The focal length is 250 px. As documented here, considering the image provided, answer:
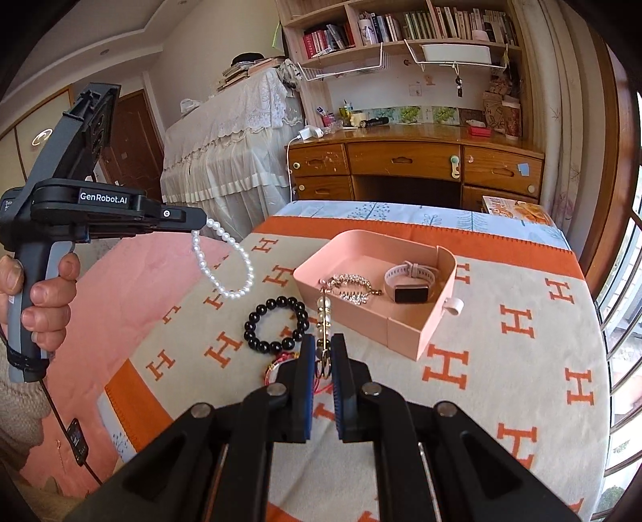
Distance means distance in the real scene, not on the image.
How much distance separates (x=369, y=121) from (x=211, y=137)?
1026 millimetres

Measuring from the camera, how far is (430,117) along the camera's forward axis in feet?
3.58

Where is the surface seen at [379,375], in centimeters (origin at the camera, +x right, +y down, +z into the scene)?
(5.7, 9.8, 22.7)

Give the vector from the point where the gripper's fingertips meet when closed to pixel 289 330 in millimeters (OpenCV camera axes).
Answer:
(-41, 30, 170)

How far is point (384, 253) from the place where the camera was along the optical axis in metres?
0.35

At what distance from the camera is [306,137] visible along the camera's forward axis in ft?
3.67

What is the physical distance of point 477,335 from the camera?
22.7 cm

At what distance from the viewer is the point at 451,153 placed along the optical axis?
749 mm

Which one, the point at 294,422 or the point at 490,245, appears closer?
the point at 294,422

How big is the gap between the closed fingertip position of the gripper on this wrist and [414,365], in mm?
143

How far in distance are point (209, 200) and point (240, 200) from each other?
12.26 inches

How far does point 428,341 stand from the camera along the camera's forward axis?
0.24m

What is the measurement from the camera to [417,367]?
0.727 ft

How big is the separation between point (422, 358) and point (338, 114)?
155.0 cm

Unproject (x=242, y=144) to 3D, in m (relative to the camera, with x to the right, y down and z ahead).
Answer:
(-0.449, -0.743, 1.183)

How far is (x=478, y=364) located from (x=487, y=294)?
0.10 meters

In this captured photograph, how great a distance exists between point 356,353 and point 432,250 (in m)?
0.16

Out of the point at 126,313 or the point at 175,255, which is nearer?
the point at 126,313

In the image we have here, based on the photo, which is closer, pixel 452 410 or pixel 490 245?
pixel 452 410

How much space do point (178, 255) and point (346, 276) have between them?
81.1cm

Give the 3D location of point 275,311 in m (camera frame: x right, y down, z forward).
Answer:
(-0.063, 0.048, 0.329)

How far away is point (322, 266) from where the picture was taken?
34.6 centimetres

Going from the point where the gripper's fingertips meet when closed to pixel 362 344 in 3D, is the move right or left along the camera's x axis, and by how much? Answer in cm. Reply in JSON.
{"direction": "right", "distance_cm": 4.3}

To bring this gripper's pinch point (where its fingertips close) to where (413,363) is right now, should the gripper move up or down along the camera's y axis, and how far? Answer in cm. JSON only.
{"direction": "down", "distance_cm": 5.2}

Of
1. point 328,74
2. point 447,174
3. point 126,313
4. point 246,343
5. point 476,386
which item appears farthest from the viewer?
point 328,74

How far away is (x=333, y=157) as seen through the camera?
103.3 centimetres

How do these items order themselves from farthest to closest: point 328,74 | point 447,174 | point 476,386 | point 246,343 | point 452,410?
point 328,74, point 447,174, point 246,343, point 476,386, point 452,410
